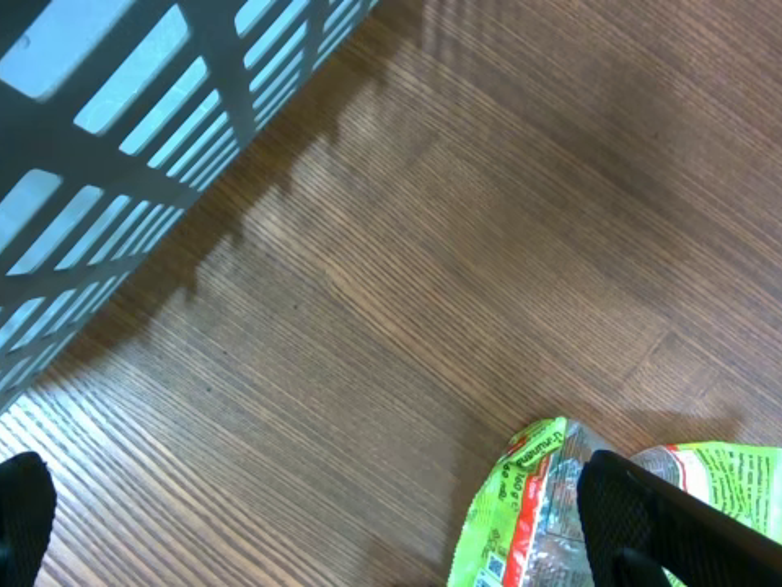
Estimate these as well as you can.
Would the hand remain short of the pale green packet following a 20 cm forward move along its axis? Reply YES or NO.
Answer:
NO.
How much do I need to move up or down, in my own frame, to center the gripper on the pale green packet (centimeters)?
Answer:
13.1 cm down.
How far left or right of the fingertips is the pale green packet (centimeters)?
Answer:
22.5 cm right.
